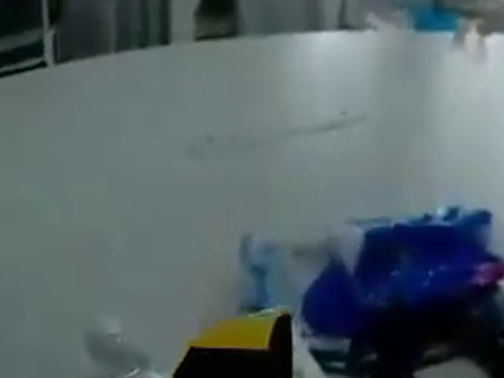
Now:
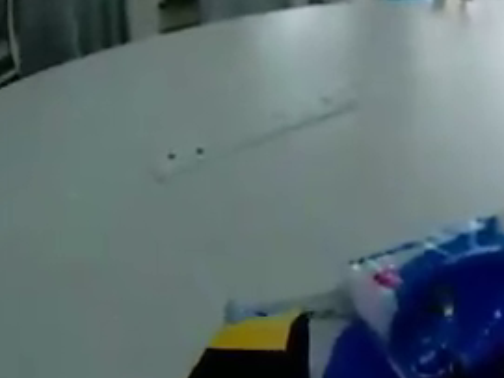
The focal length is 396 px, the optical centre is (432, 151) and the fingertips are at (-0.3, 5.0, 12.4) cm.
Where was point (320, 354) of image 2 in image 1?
[304, 283]
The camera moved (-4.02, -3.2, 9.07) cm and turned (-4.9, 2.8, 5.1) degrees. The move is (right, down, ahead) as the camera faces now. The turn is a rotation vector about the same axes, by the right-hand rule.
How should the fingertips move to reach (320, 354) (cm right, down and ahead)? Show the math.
Match in image 1: (304, 283)
Lens distortion: too large to triangulate
Depth ~ 20.7 cm
Right of the camera ~ -6.7 cm
Down from the camera ~ 12.1 cm
From the fingertips = (right, down, depth) - fingertips = (-6.7, 12.1, 20.7) - (-0.3, 5.0, 12.4) = (-6.4, 7.1, 8.3) cm
Between the fingers? no
